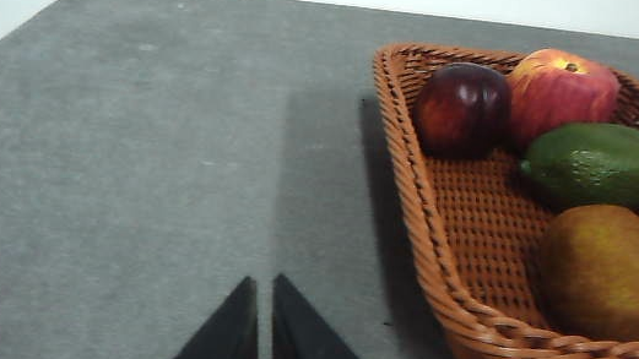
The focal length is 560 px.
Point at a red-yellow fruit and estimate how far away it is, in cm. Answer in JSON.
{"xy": [563, 91], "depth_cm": 35.7}
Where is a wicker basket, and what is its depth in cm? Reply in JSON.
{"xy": [442, 233], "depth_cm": 23.6}
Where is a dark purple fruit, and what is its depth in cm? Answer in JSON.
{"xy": [461, 105], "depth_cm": 35.8}
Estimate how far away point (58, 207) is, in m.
0.321
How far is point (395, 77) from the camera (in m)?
0.374
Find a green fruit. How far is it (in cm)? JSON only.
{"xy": [589, 163], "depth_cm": 31.9}
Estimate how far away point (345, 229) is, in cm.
32.7
